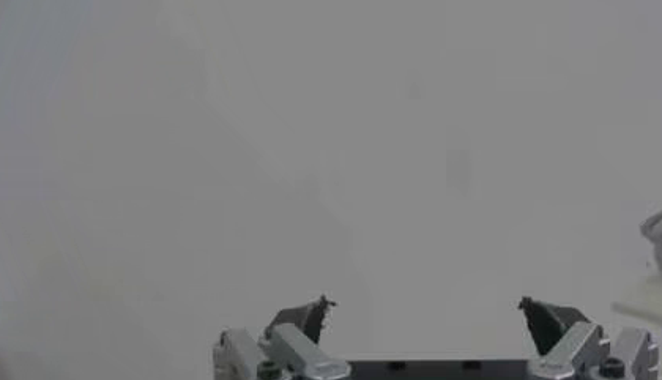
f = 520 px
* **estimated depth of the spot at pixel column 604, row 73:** 598 mm.
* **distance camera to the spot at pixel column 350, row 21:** 564 mm.
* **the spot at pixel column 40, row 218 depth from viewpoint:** 547 mm.
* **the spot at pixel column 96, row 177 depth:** 549 mm.
